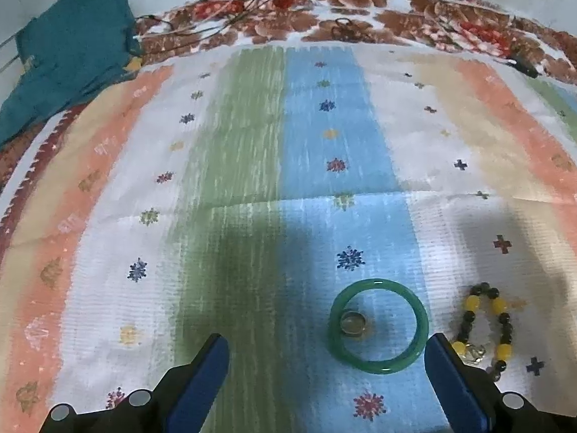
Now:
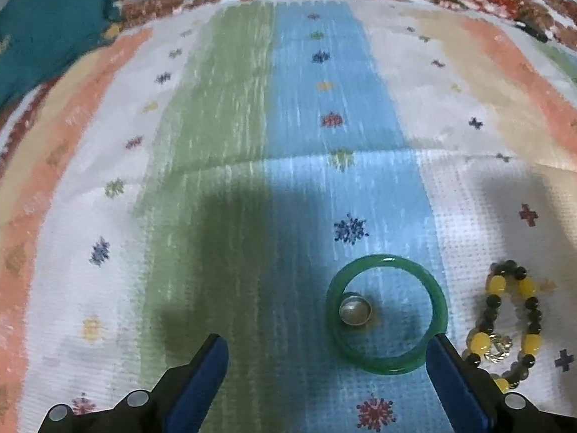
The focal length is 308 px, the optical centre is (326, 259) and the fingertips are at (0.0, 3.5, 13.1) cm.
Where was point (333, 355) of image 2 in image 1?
[334, 357]
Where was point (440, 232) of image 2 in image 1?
[424, 260]
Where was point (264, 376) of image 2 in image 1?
[278, 372]
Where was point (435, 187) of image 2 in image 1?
[421, 223]
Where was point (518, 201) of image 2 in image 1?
[493, 232]
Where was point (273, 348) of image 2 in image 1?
[286, 351]
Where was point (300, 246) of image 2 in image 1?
[309, 271]
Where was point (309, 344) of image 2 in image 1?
[315, 348]
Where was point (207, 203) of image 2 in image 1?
[232, 234]
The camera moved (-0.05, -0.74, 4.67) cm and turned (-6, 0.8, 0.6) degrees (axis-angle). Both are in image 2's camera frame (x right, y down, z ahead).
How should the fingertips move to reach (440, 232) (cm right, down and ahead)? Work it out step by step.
In image 1: (424, 260)
Lens distortion: too large to triangulate
Depth by eye: about 20.0 cm
Right of the camera: about 7.8 cm
Down from the camera: about -1.9 cm
Offset = (right, down, depth) - fingertips = (7.8, -1.9, 20.0) - (0.0, 3.5, 13.1) = (7.8, -5.4, 6.9) cm
Between the fingers? no
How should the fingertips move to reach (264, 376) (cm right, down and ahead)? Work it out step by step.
In image 1: (278, 372)
Lens distortion: small
Corrected for the turn = (278, 372) rotated by (6, -0.8, -0.6) degrees = (276, 337)
Parallax in y = 337 - 376 = -39 px
Pixels from centre = 337 - 259 = 78 px
Depth = (focal length * move down - pixels from centre * move ahead) / parallax = (308 * (-0.74) - 78 * 4.67) / (-39) = (-227.92 - 364.26) / (-39) = -592.18 / (-39) = 15.2 cm
Right of the camera: about -3.3 cm
Down from the camera: about 6.2 cm
Offset = (right, down, depth) - fingertips = (-3.3, 6.2, 15.2) - (0.0, 3.5, 13.1) = (-3.3, 2.7, 2.1) cm
Between the fingers? no
